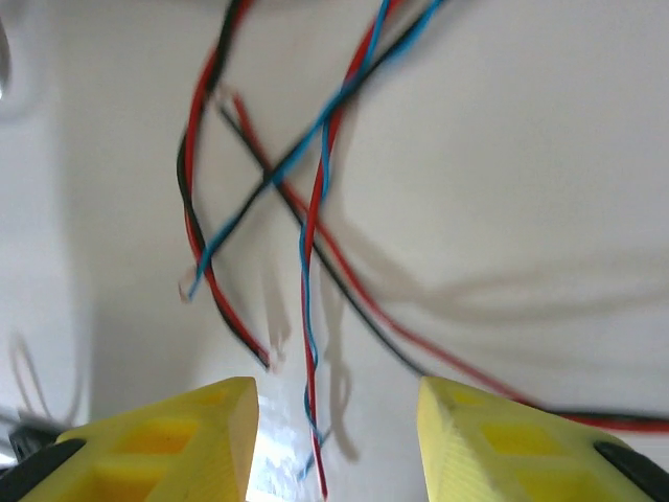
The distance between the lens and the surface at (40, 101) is 195 millimetres.
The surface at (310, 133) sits 146 millimetres from the camera.
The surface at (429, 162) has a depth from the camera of 136 millimetres.
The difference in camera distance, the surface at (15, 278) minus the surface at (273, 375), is 58 millimetres.
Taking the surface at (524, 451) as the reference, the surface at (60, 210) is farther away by 144 millimetres.
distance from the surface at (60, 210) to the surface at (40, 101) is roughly 54 millimetres
